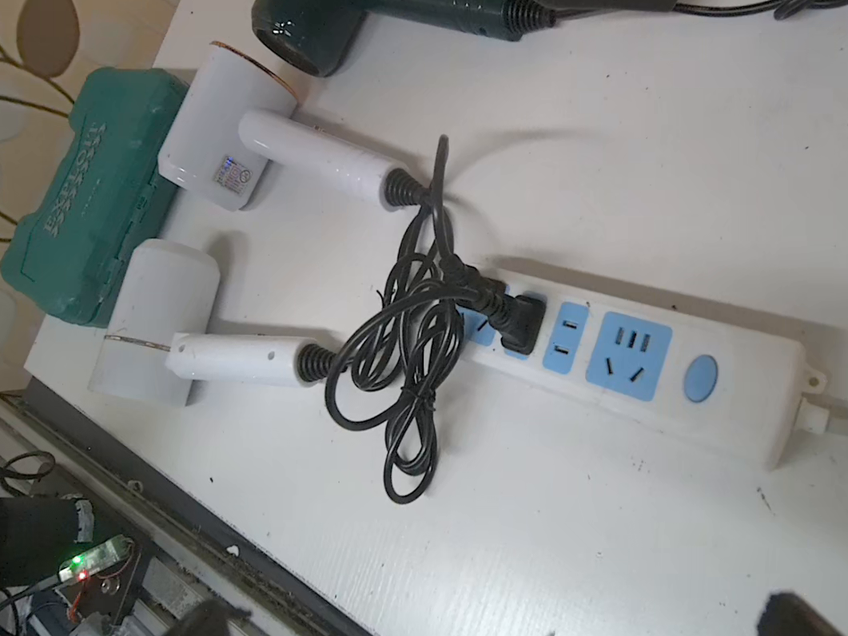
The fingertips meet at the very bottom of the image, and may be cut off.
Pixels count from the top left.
find the forward offset of the power strip at (645, 357) from the fingertips along the gripper's axis
Answer in millimeters.
149 millimetres.
how much do we shift the wrist sideways to center the fingers on the power strip at (645, 357)
Answer in millimeters.
Right by 71 millimetres.
